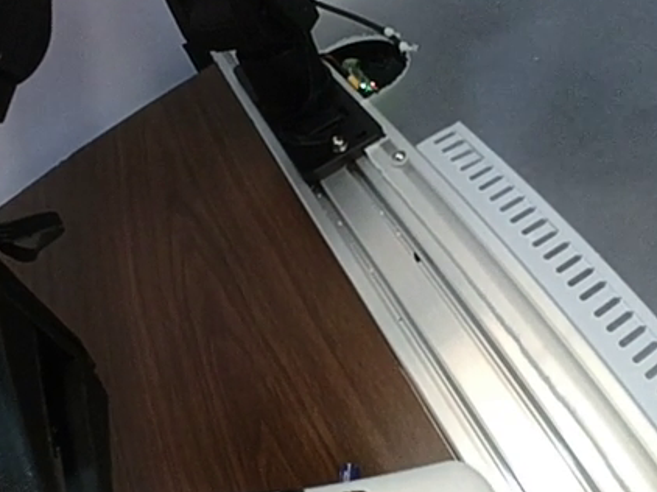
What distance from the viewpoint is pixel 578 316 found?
25.9 cm

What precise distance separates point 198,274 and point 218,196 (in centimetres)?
7.3

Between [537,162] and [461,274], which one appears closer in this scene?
[461,274]

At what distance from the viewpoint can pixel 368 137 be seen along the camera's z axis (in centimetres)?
37.9

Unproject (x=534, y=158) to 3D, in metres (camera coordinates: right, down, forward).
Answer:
(0.138, -0.058, 0.329)

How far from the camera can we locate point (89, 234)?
0.436m

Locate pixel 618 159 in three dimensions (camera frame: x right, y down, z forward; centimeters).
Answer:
(19.0, -5.6, 30.4)

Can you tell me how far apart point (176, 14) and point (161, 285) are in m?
0.195

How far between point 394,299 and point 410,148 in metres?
0.121

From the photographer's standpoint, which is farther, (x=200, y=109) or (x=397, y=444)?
(x=200, y=109)

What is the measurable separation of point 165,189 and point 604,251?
0.345 metres

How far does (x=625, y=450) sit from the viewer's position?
213 millimetres

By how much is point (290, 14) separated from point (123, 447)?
12.00 inches

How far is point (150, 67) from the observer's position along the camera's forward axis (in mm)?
558

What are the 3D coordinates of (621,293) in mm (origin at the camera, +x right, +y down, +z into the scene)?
(161, 26, 256)

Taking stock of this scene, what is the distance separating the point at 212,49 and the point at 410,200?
17.8cm

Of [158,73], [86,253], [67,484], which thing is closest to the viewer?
[67,484]

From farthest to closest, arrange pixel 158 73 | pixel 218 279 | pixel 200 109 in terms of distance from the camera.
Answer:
pixel 158 73 → pixel 200 109 → pixel 218 279

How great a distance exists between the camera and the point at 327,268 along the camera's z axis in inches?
13.09

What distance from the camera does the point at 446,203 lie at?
1.085 feet

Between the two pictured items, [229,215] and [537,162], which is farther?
[229,215]

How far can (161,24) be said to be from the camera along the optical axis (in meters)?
0.535

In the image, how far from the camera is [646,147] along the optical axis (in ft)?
0.990
